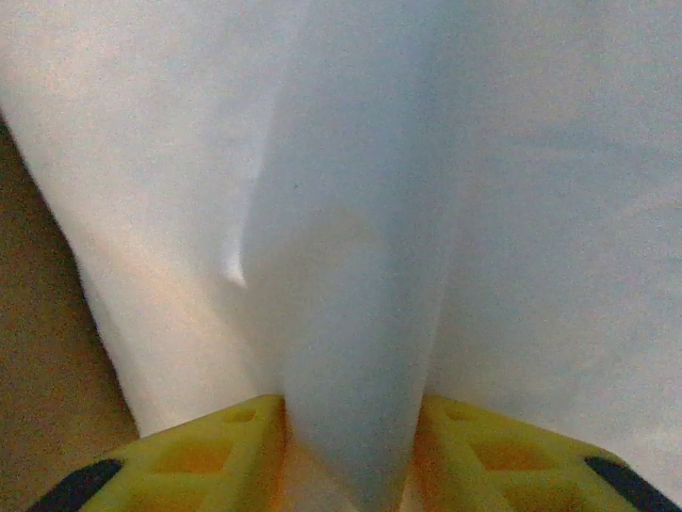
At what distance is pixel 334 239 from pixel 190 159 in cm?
3.4

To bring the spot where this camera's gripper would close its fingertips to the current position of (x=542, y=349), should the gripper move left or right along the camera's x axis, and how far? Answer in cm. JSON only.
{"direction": "right", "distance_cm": 3.9}

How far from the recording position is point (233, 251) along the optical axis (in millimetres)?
85

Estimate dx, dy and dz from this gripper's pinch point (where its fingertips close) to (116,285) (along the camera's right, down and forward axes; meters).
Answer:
(-0.053, -0.029, 0.001)

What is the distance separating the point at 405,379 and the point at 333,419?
0.015m

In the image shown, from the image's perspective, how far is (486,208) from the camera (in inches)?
3.20

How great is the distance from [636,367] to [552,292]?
2.5 cm

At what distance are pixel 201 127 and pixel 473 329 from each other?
68 mm

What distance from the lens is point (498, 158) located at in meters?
0.080

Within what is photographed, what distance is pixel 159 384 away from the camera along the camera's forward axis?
0.099 m

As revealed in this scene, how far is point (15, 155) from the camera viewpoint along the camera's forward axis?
90 millimetres

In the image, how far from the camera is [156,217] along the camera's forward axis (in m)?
0.086

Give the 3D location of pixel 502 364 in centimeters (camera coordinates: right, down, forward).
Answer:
(3.3, 2.1, 8.5)

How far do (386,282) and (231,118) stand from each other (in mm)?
44

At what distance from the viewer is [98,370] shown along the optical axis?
99 mm

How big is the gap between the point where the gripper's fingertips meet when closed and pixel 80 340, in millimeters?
64

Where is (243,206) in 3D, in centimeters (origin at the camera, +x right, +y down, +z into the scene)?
(-2.0, -1.1, 8.4)

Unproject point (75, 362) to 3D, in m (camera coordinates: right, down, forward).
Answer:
(-0.060, 0.023, 0.093)

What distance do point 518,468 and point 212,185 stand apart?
0.252 feet

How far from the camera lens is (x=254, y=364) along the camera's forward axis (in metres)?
0.090

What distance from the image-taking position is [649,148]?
78mm
